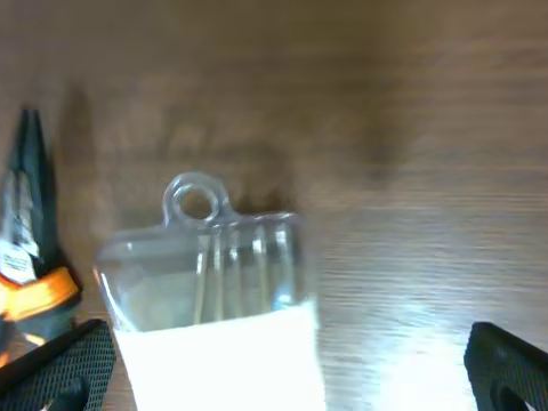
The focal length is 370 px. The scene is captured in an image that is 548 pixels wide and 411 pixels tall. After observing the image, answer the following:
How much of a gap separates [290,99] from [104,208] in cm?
8.5

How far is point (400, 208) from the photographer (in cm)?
13.5

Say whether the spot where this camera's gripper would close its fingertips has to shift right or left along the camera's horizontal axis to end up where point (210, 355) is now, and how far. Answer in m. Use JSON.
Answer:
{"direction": "left", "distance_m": 0.023}

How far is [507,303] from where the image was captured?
13.8 cm

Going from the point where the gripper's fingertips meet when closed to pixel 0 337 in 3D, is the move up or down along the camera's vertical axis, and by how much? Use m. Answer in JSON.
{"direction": "down", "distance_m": 0.019}

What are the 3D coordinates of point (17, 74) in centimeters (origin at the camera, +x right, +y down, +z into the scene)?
(-9.7, -4.9, 14.1)

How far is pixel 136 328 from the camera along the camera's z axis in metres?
0.117

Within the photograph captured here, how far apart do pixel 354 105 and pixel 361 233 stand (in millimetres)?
47

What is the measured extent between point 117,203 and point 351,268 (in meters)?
0.096

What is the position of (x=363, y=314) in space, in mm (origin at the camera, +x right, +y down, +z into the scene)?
(36, 44, 147)

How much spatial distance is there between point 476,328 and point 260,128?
0.092 meters

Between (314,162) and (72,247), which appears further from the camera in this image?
(72,247)

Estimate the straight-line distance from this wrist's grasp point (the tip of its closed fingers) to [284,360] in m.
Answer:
0.030

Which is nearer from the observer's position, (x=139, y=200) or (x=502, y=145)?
(x=502, y=145)

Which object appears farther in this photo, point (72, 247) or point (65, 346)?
point (72, 247)

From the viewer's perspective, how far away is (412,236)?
13.7 cm

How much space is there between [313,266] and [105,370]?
0.258ft

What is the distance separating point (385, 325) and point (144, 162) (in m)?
0.114

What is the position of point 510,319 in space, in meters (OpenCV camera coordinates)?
(0.092, 0.044, 0.139)

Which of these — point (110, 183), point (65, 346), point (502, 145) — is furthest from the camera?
point (110, 183)

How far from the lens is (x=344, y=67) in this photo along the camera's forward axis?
0.126m

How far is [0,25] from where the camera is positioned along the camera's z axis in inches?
5.42

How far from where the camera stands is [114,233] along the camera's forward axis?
0.152m

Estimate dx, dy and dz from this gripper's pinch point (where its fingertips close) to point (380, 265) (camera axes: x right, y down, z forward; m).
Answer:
(0.038, -0.011, 0.046)

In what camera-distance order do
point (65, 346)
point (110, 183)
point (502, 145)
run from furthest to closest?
point (110, 183), point (502, 145), point (65, 346)

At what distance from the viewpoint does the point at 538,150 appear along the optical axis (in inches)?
4.86

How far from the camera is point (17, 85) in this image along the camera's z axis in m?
0.142
